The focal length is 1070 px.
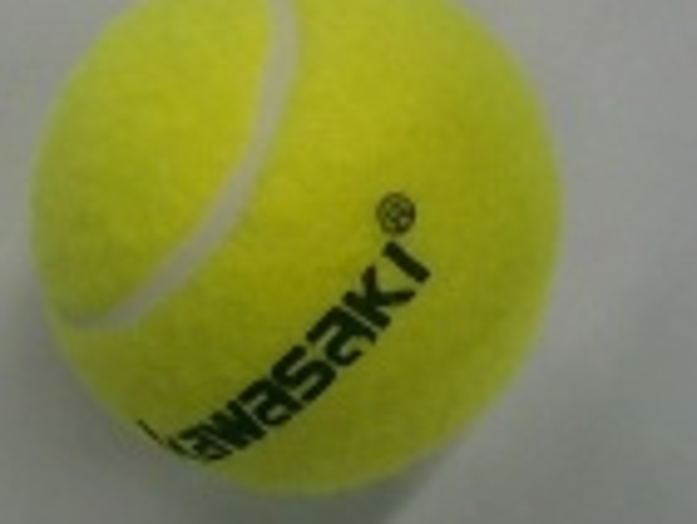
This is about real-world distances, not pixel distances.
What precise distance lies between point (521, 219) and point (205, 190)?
35 mm

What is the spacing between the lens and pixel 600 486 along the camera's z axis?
0.168 m

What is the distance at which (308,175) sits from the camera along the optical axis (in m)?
0.103

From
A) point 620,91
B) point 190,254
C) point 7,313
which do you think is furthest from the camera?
point 620,91

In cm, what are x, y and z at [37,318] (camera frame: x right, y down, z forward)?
(-4.6, 0.8, 15.4)

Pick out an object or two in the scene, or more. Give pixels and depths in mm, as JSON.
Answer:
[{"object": "ball", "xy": [299, 219], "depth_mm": 102}]

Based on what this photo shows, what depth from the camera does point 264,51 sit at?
0.349ft

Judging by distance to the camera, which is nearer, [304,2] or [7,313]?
[304,2]

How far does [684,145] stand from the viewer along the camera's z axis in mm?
184

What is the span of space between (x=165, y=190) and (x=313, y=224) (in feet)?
0.050

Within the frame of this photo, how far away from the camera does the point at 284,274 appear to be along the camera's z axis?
10.3 centimetres

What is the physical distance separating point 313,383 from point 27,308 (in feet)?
0.209

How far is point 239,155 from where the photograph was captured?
10.3 cm

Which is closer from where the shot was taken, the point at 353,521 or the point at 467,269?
the point at 467,269

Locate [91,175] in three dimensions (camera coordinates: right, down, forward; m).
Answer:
(-0.027, -0.009, 0.109)

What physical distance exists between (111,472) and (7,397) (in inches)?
0.71

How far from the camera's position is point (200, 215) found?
10.3 cm

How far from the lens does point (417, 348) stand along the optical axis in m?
0.109
